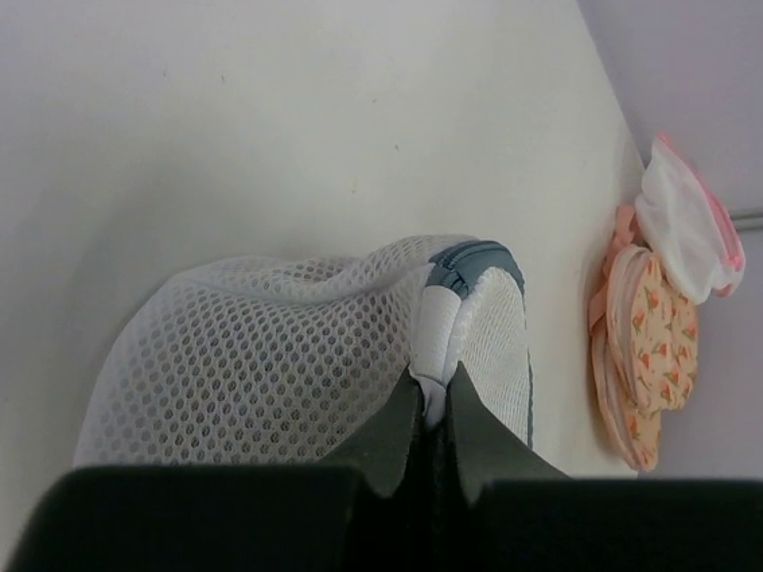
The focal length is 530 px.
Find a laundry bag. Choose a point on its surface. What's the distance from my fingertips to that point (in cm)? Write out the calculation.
Where the fingertips would meet: pixel (432, 374), depth ≈ 14.9 cm
Laundry bag: pixel (256, 360), depth ≈ 15.2 cm
Forward = object depth - fingertip depth = 15.2 - 14.9 = 0.3 cm
Right of the fingertips ≈ -5.1 cm
Down from the fingertips ≈ -0.4 cm
Straight-line distance = √(forward² + right² + down²) = √(0.3² + (-5.1)² + (-0.4)²) = 5.1 cm
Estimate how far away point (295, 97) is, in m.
0.259
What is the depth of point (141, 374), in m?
0.161
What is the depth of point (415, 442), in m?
0.093
